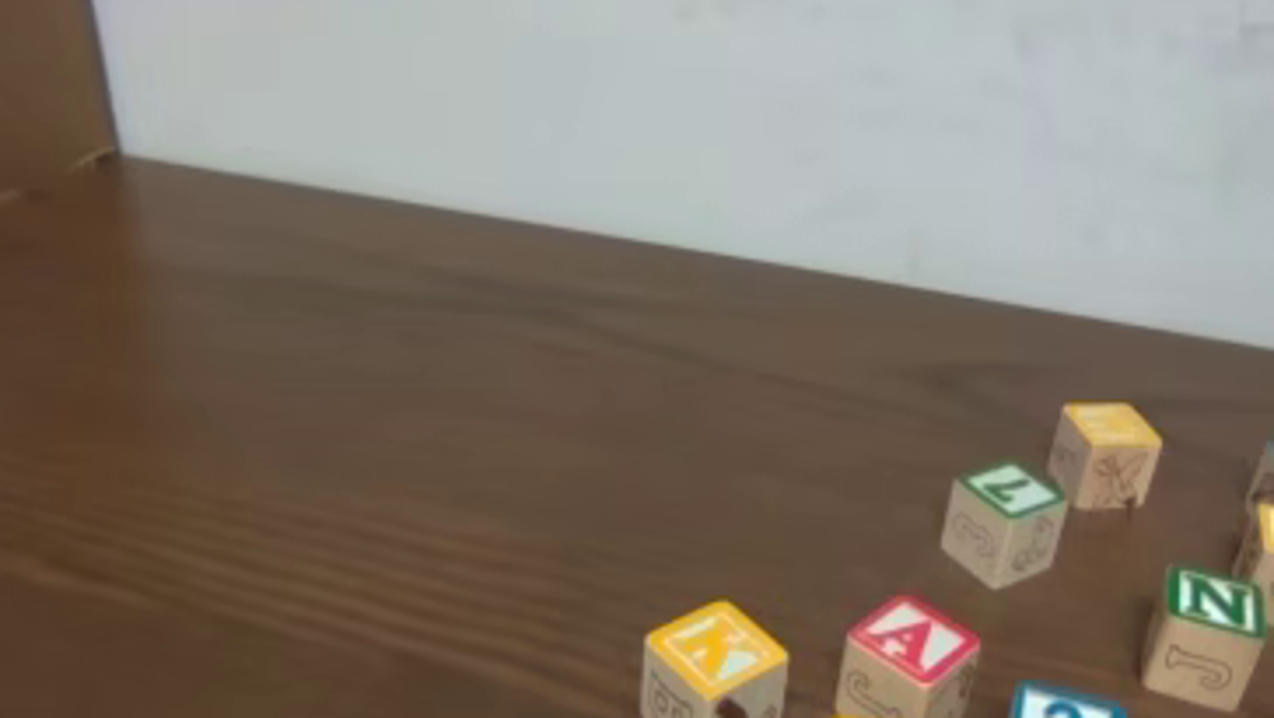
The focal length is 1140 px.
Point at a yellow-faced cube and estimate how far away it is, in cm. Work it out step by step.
Position in the image: (1104, 457)
Opposite edges: (1051, 457), (1160, 457)
Span in pixels = 1160 - 1051 = 109 px
Real span ≈ 4.1 cm
Depth = focal length × real span / span in pixels = 1140 × 4.1 / 109 = 42.9 cm
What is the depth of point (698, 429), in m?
0.476
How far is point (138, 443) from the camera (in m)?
0.433
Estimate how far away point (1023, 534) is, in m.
0.390
